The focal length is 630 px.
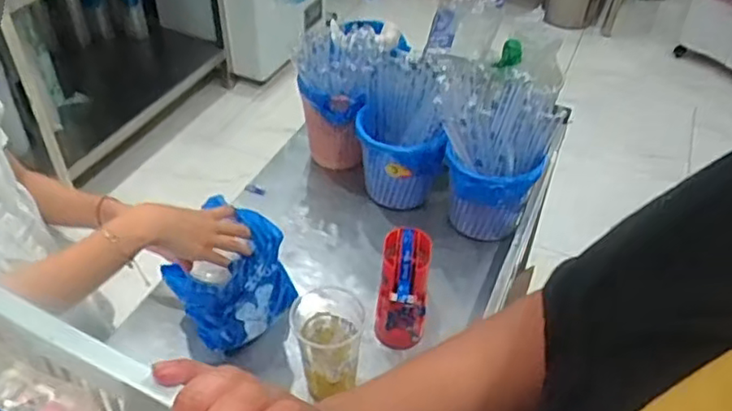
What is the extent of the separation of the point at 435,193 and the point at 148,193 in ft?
4.669

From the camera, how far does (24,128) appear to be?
1.861 m

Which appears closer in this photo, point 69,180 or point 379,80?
point 379,80

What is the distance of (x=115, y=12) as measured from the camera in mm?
2450

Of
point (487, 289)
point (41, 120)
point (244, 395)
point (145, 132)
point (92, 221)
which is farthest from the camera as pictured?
point (145, 132)

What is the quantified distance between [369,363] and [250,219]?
259mm

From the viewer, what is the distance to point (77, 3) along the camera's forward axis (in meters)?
2.347

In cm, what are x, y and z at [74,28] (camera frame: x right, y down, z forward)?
(-112.3, -68.1, 243.5)

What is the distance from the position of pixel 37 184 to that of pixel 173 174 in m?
1.256

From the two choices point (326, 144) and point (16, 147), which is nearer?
point (326, 144)

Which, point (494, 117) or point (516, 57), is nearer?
point (494, 117)

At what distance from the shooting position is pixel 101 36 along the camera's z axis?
2500mm

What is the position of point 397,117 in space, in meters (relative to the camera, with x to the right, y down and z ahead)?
(0.053, -0.147, 1.052)

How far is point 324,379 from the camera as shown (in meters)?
0.775

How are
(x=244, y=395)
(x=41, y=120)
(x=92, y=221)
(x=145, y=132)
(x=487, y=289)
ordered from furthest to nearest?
1. (x=145, y=132)
2. (x=41, y=120)
3. (x=487, y=289)
4. (x=92, y=221)
5. (x=244, y=395)

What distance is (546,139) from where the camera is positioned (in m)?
0.966

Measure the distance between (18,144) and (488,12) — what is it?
4.883 feet

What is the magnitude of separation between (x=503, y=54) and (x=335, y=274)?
0.484 metres

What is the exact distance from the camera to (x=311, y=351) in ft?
2.438

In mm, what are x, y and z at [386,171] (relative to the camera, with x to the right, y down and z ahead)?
(33, -55, 1036)

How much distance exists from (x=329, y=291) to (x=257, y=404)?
65.6cm

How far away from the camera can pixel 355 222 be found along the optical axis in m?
1.064

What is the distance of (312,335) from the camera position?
0.826 m
